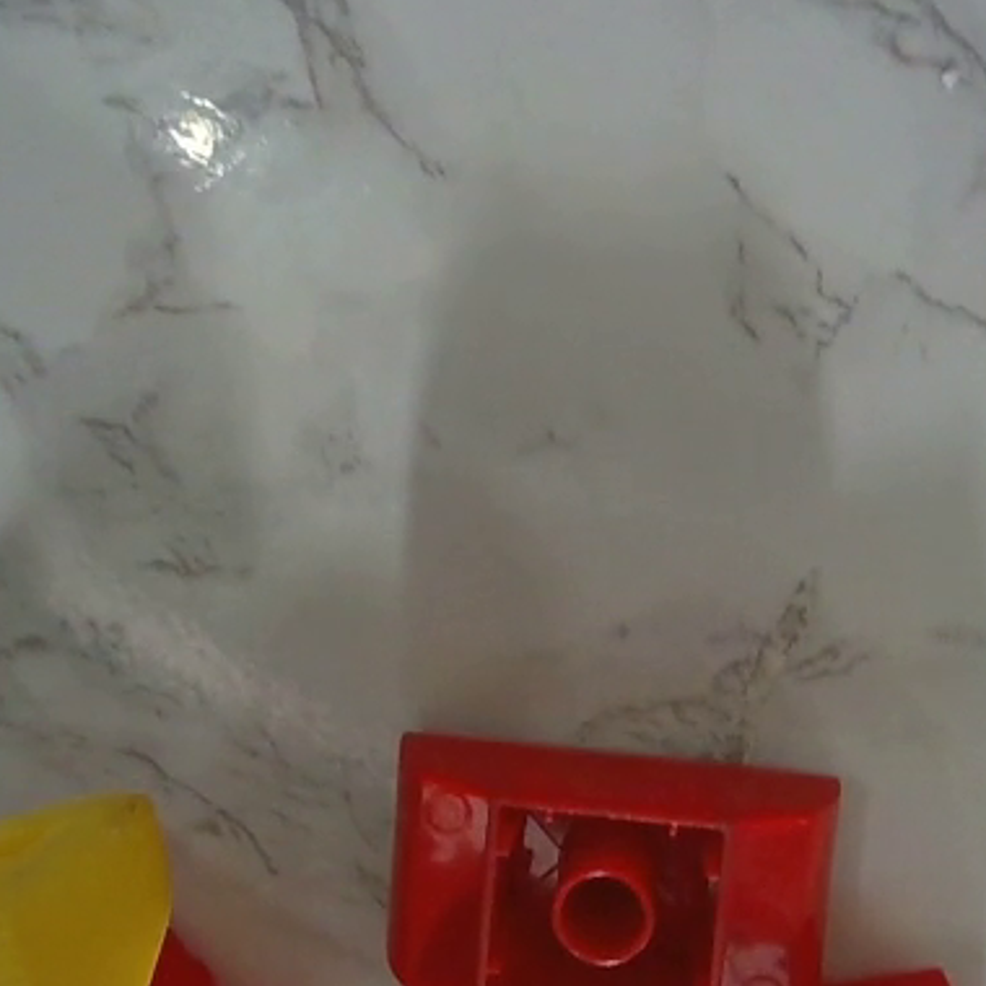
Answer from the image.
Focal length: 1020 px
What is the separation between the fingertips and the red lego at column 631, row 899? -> About 4.7 centimetres straight-line.
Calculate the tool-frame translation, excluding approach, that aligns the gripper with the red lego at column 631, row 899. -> The gripper should go 0.5 centimetres to the right and 3.7 centimetres down.
